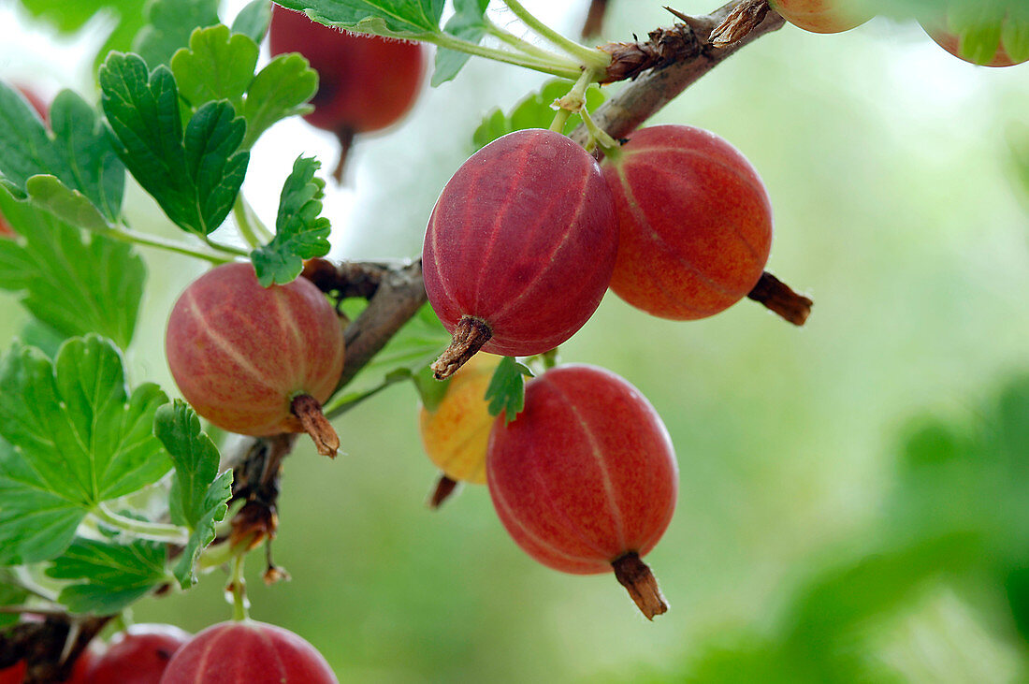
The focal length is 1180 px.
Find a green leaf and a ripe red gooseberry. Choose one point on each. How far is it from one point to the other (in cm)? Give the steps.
Green leaf: pixel (193, 484), depth: about 12.2 cm
Ripe red gooseberry: pixel (586, 476), depth: about 12.1 cm
Difference in the image plane: about 4.1 cm
Depth difference = 12.2 - 12.1 = 0.1 cm
Distance = sqrt(difference in the image plane^2 + depth difference^2) = sqrt(4.1^2 + 0.1^2) = 4.1 cm
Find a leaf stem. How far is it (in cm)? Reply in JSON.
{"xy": [506, 55], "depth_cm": 11.7}
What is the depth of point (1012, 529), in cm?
14.3
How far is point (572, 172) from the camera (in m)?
0.103
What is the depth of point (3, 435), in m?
0.134
